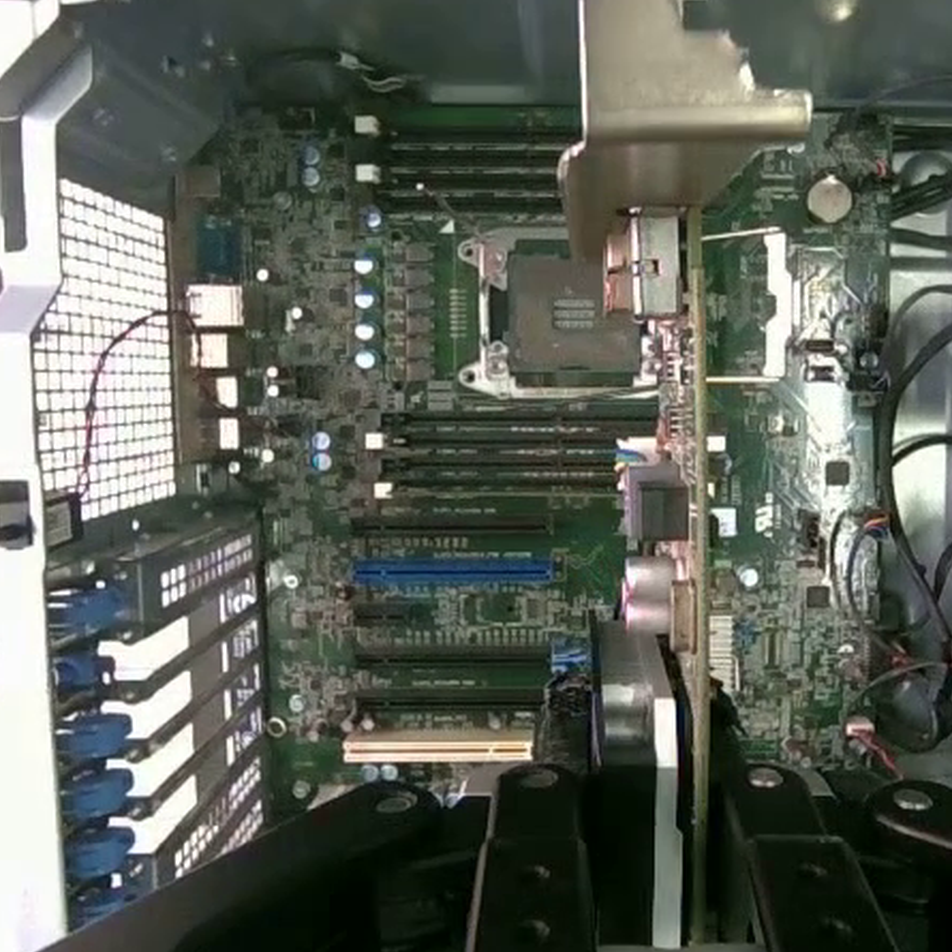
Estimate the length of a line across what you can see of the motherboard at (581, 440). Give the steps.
Real span ~ 28.8 cm
Opposite edges: (227, 466), (867, 420)
Span in the image = sqrt((867 - 227)**2 + (466 - 420)**2) = 642 px
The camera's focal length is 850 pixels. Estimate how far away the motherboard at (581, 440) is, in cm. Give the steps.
Depth = focal length * real span / span in the image = 850 * 28.8 / 642 = 38.1 cm
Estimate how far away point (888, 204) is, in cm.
37.7
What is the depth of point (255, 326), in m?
0.37
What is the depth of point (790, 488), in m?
0.39
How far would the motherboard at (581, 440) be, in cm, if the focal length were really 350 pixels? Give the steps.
Depth = focal length * real span / span in the image = 350 * 28.8 / 642 = 15.7 cm
